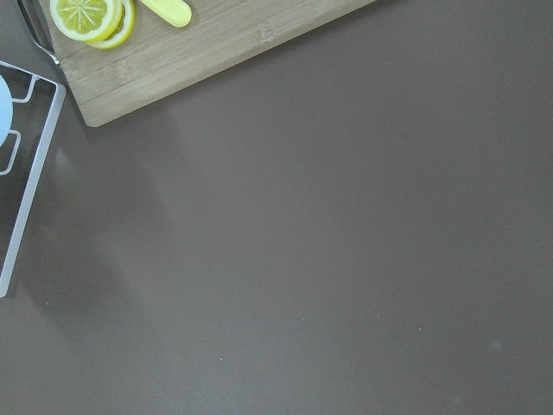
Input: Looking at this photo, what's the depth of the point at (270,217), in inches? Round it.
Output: Maybe 15 inches.
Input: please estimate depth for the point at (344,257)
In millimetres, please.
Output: Looks like 383 millimetres.
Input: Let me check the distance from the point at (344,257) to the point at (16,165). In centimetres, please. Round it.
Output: roughly 33 centimetres
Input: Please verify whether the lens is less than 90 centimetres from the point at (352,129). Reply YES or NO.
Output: YES
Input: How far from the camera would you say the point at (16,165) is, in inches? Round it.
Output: Roughly 16 inches from the viewpoint.
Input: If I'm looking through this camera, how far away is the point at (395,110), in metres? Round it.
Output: It's about 0.37 metres away.
